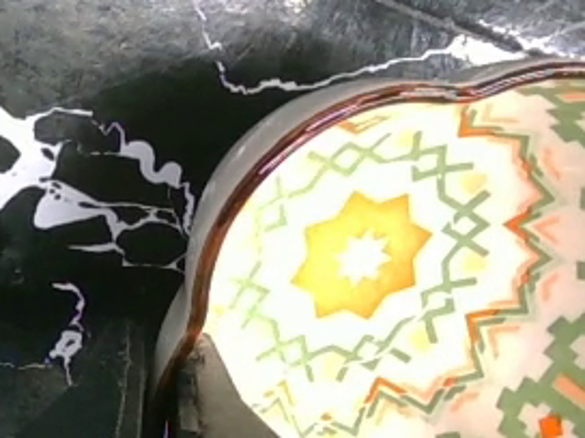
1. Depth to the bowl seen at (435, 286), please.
Maybe 175 mm.
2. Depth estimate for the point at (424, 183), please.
166 mm, roughly.
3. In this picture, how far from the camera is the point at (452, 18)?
Approximately 177 mm.
